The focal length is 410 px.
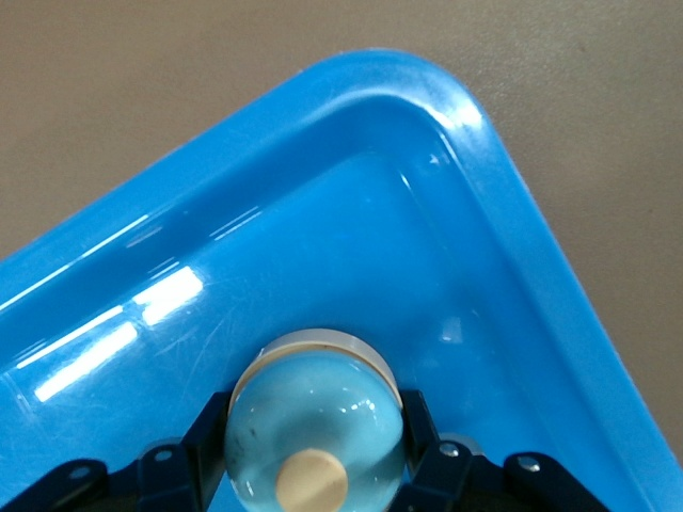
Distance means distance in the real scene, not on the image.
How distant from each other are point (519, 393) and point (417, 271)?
0.192 feet

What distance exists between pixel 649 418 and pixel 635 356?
3.7cm

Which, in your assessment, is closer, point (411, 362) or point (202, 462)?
point (202, 462)

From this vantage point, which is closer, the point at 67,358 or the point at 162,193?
the point at 162,193

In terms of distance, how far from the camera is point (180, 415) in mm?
156

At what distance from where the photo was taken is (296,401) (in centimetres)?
12.0

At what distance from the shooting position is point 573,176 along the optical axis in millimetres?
147

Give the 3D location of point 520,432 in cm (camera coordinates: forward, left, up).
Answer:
(15.1, -6.5, -6.5)

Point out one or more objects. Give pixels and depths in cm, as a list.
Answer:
- single blue bell (314,426): 11.7 cm

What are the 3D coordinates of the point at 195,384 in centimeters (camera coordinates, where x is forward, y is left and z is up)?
(15.4, 5.6, -4.8)

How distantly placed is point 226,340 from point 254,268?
2.9 cm

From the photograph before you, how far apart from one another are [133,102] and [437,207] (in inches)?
4.55

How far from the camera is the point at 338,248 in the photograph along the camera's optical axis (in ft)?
0.484

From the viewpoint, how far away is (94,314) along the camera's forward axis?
150 mm

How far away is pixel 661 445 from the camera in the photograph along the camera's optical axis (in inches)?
4.78

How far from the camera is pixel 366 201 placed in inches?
5.72

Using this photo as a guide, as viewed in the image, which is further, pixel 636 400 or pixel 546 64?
pixel 546 64

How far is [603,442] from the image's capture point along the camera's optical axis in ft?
0.411
